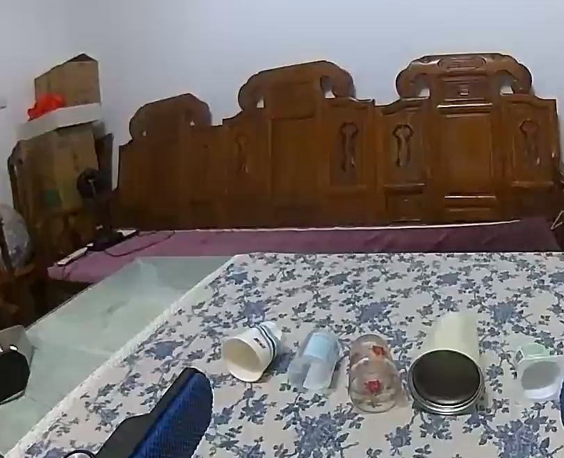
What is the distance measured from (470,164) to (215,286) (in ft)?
3.471

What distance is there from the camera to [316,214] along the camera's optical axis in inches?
69.08

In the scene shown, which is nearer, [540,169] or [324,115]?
[540,169]

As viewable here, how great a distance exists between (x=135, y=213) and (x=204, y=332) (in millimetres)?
1609

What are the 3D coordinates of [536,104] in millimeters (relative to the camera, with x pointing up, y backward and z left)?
(485, -1342, -917)

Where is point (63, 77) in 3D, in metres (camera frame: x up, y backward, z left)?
(0.834, -2.081, 1.268)

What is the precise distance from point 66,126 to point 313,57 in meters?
1.315

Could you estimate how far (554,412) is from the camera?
1.293ft

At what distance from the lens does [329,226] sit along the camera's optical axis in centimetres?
173.1

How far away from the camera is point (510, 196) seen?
1.407 metres

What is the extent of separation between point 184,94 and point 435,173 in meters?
1.259

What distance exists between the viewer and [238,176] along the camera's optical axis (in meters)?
1.915

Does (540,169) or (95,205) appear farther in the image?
(95,205)

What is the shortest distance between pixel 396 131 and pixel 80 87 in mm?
1762

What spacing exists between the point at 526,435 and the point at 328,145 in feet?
4.798

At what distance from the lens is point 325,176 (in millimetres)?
1733

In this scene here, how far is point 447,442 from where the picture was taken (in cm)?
40.4

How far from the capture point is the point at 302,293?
0.859m

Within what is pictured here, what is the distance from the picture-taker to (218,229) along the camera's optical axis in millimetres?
1910

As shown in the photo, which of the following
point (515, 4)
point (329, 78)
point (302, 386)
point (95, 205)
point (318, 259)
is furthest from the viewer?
point (95, 205)

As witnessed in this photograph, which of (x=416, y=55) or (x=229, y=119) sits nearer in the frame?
(x=416, y=55)

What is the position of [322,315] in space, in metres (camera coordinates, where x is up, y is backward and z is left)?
(-0.154, -0.751, -0.070)

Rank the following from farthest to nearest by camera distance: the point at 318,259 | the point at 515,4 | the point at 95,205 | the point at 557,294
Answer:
the point at 95,205 > the point at 515,4 > the point at 318,259 > the point at 557,294
